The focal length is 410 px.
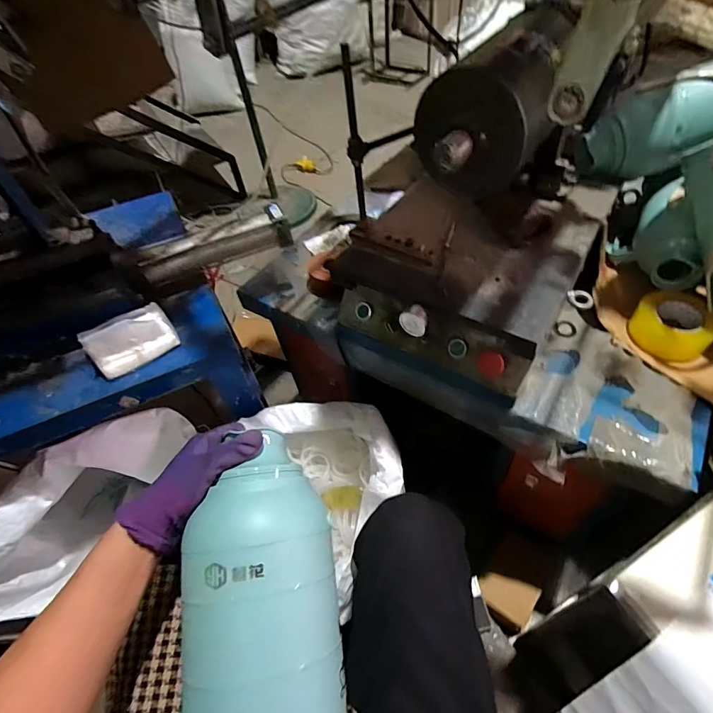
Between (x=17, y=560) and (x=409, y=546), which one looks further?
(x=17, y=560)

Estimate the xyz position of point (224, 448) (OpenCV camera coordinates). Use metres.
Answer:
(-0.127, 0.092, 0.408)

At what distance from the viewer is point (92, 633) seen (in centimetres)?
34.6

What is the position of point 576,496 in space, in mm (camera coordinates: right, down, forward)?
(501, 318, 861)

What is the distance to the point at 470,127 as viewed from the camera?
0.469m

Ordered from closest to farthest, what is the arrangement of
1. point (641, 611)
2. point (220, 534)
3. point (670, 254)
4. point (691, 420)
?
point (220, 534), point (641, 611), point (691, 420), point (670, 254)

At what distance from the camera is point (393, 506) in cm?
53.7

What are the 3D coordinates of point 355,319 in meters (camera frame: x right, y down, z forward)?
(0.003, -0.064, 0.742)

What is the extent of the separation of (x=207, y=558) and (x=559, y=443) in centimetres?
52.3

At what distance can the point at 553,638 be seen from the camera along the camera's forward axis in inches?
28.21

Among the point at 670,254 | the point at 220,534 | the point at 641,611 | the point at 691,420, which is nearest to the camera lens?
the point at 220,534

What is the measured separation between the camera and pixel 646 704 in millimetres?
403

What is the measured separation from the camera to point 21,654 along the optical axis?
32.6 cm

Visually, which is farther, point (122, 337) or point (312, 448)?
point (312, 448)

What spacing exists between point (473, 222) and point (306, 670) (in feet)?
2.220

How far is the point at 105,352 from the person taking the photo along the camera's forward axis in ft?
2.133

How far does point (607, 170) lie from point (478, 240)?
1.080ft

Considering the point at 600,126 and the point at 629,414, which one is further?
the point at 600,126

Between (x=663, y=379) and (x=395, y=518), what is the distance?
0.507m

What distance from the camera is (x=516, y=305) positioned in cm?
57.6

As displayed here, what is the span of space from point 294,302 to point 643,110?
0.722 metres

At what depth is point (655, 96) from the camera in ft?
2.258

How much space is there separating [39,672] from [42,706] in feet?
0.078
